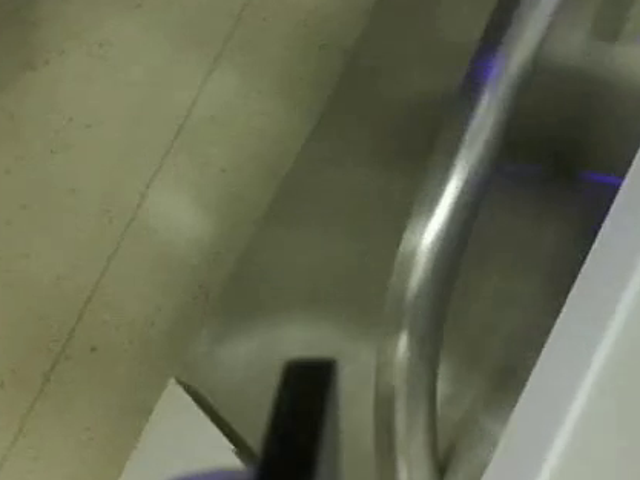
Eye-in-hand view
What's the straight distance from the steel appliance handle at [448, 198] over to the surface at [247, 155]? 87.5 centimeters.
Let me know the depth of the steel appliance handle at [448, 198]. 42.6 centimeters.
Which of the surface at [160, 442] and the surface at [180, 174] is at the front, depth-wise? The surface at [160, 442].
